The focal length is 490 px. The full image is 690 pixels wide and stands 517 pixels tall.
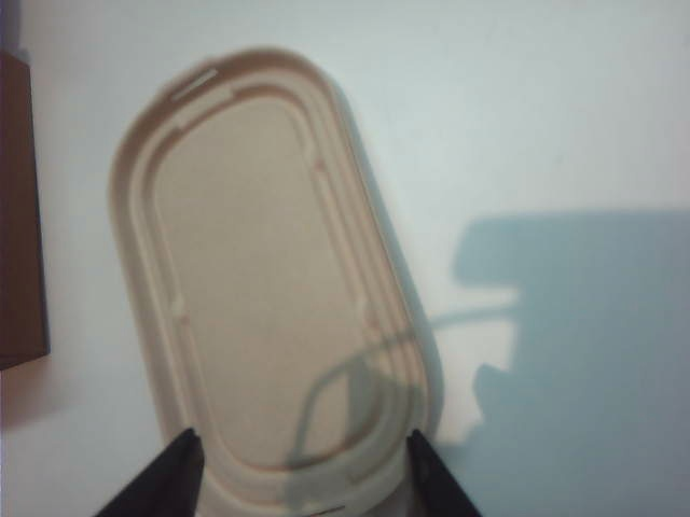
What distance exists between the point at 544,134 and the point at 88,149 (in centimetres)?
23.5

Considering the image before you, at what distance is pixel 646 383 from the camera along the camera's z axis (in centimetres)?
14.5

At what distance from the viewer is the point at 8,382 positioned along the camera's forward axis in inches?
11.20

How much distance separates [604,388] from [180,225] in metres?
0.188

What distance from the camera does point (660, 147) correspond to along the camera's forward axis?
153mm

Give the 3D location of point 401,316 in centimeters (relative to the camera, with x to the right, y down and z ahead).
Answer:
(1.8, 2.1, 17.6)

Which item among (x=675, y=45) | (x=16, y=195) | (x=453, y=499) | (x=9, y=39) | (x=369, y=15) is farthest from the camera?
(x=9, y=39)

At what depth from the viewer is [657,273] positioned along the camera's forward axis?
0.486 ft

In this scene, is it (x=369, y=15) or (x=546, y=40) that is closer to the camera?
(x=546, y=40)

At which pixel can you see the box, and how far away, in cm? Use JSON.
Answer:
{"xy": [16, 215], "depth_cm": 27.0}

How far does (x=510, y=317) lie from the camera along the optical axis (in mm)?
165

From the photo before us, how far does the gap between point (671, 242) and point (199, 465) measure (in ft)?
0.469

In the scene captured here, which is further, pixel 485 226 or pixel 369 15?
pixel 369 15

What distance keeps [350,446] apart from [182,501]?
10.0cm

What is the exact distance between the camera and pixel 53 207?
0.280m

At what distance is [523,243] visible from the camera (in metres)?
0.166

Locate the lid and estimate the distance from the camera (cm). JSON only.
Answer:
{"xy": [270, 269], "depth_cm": 21.0}

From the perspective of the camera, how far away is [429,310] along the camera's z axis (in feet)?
0.581

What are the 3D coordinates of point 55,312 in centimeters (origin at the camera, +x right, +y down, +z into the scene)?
(-16.2, 3.1, 27.0)
